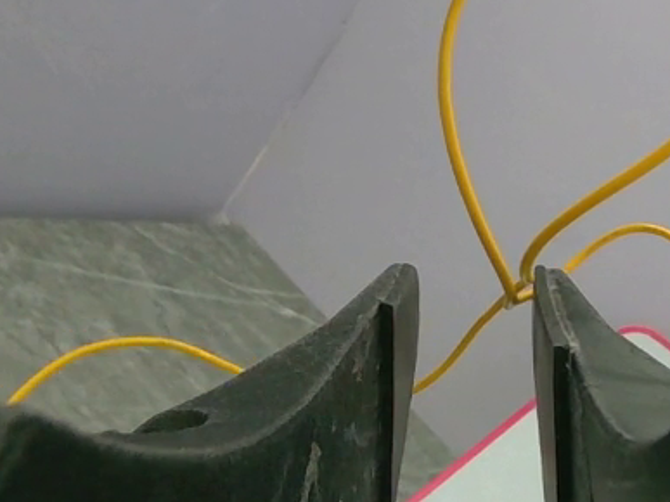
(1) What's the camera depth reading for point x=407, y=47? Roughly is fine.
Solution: 72 centimetres.
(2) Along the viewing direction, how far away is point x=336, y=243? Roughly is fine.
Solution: 76 centimetres.
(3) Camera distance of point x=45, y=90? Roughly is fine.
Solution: 61 centimetres.
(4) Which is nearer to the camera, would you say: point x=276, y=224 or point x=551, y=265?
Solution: Point x=551, y=265.
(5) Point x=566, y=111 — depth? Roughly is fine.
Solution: 62 centimetres.
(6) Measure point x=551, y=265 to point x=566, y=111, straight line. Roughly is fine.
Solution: 13 centimetres.
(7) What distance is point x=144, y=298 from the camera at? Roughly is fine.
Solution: 64 centimetres.
